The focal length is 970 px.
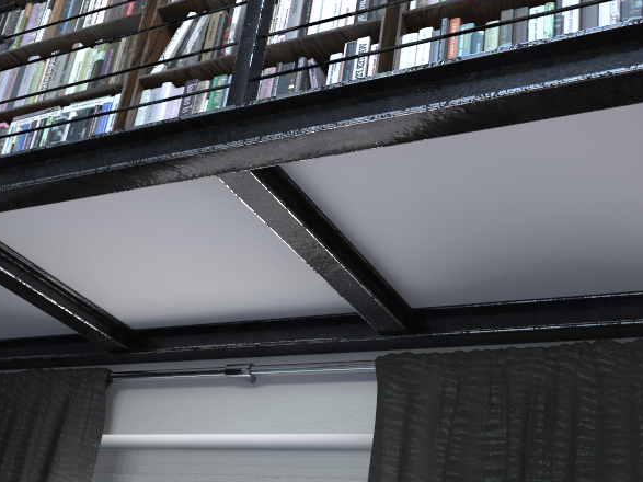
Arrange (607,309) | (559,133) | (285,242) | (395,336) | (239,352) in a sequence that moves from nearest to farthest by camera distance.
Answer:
(559,133)
(285,242)
(607,309)
(395,336)
(239,352)

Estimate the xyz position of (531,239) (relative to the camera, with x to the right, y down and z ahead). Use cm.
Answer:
(44, 0, 205)

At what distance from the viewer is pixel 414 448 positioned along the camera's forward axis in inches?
87.2

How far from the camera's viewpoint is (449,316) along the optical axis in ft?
7.93

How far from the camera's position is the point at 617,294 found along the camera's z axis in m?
2.22

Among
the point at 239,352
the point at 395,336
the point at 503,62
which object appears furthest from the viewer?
the point at 239,352

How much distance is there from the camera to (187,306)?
2631 millimetres

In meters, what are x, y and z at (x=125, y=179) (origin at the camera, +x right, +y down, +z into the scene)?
(-0.39, -0.12, 1.89)

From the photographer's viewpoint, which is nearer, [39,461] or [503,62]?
[503,62]

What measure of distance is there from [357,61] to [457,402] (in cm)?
98

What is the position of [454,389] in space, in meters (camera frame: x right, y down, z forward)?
(0.31, 0.35, 2.28)

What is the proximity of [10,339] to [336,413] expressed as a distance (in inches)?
47.5

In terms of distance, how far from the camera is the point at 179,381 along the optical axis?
9.13ft

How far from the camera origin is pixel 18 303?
2795mm

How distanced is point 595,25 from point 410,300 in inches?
31.1

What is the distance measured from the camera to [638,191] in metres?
1.84

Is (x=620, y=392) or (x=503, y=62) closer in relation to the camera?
(x=503, y=62)

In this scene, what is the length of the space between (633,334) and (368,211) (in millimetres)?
681

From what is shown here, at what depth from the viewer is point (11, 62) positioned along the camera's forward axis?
356 centimetres

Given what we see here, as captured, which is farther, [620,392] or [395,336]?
[395,336]

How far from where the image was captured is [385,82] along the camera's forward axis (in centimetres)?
165

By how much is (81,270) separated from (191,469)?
690 millimetres

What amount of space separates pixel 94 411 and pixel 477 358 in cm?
114
